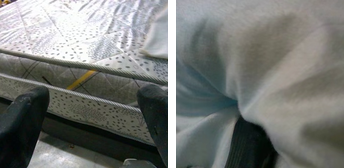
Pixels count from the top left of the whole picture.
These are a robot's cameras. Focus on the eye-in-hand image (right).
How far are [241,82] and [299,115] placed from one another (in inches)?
0.95

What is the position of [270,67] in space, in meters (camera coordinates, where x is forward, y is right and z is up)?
(0.058, 0.004, 0.006)

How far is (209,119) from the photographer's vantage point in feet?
0.275

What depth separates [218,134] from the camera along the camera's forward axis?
0.087 metres

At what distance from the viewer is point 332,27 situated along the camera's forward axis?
62 mm

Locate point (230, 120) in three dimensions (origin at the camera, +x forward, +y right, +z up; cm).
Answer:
(8.5, -1.6, -2.0)

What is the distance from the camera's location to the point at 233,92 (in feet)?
0.207

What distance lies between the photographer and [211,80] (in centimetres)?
6.6

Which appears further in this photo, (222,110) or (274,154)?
(222,110)

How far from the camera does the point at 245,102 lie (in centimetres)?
6.1

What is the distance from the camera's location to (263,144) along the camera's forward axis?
66mm

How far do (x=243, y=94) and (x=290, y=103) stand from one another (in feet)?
0.060

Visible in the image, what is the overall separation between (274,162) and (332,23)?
2.46 inches

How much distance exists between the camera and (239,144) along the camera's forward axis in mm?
65

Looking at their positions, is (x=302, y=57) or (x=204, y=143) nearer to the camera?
(x=302, y=57)

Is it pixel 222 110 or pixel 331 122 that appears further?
pixel 222 110

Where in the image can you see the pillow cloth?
(281, 66)
